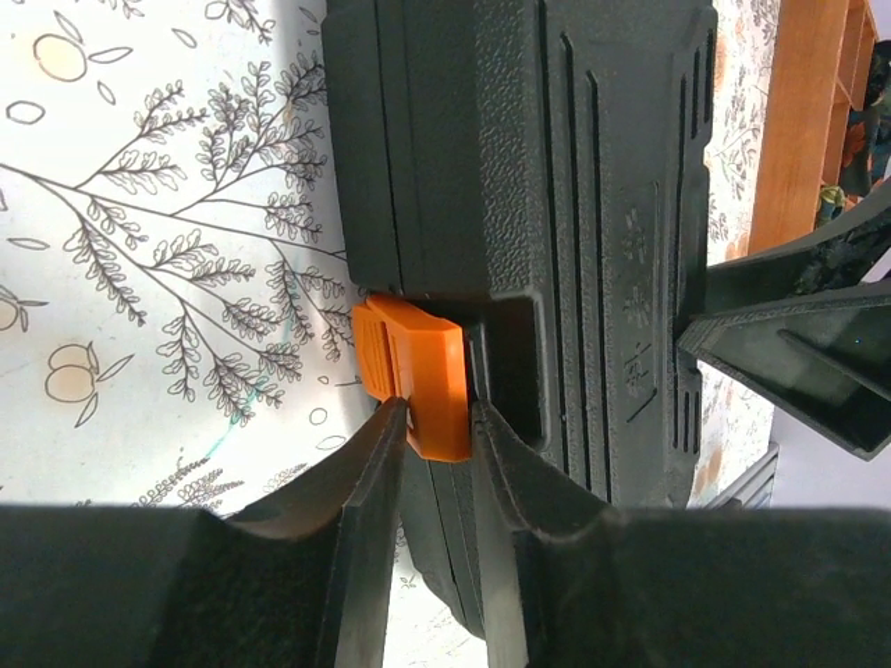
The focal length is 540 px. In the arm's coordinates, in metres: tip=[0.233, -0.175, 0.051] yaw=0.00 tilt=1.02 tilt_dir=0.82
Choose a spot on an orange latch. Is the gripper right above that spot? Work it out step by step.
Orange latch: at (409, 348)
Going straight down, the gripper lands at: (380, 392)
Error right in the image ≈ -0.010 m, ignoring height (the point only appears right of the landing spot because of the viewpoint)
Error up in the image ≈ 0.018 m
Image right, in the arm's axes = (cos(yaw), sin(yaw)) = (cos(0.00), sin(0.00)) = (1.000, 0.000)
Image up, in the arm's axes = (-sin(yaw), cos(yaw)) = (0.000, 1.000)
Move = error right · image right + error up · image up = -0.010 · (1.000, 0.000) + 0.018 · (0.000, 1.000) = (-0.010, 0.018) m
Goal = tip + move = (0.233, -0.175) + (-0.010, 0.018) = (0.223, -0.157) m
Distance to move = √((-0.010)² + 0.018²) = 0.021 m
Lined up (within 0.02 m)? 0.021 ≥ 0.02, so no
